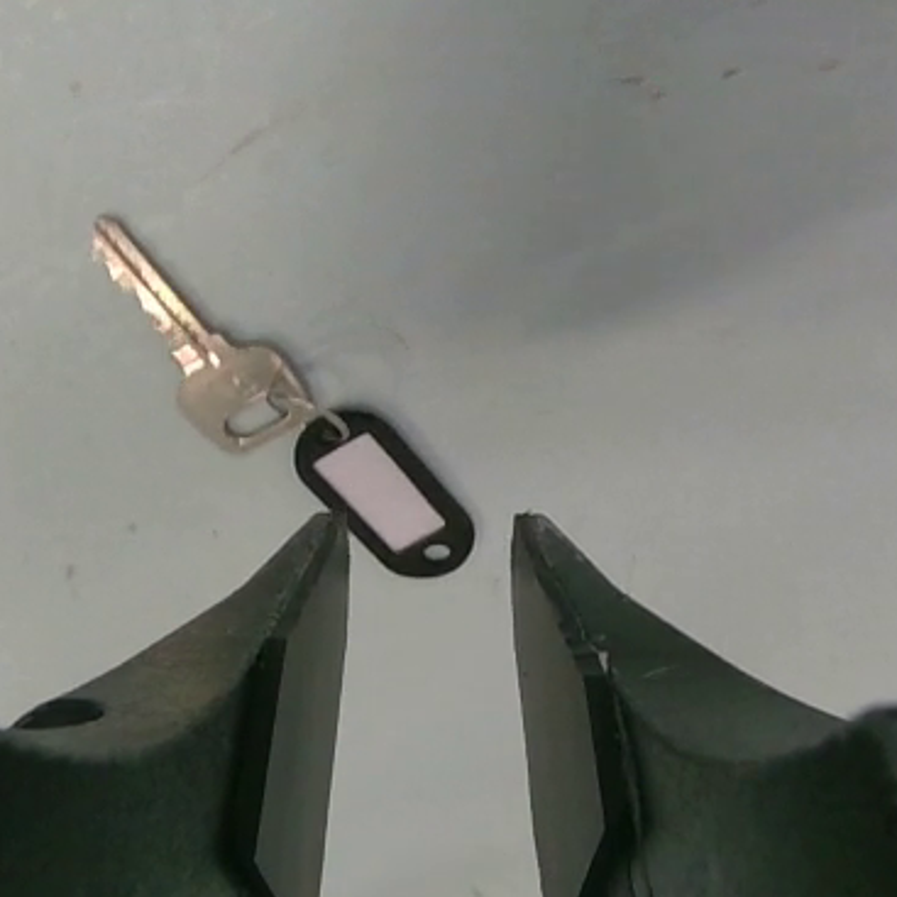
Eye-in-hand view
Find the displacement vector from the gripper fingertips to the black tag, in centimeters, with components along the camera axes, x right, y down, z forward. Answer: (-1.3, -0.4, 4.9)
Give me the signed offset of the silver key from the camera along each of the axes x right, y down, z forward, in centimeters. Answer: (-3.8, -0.4, 18.9)
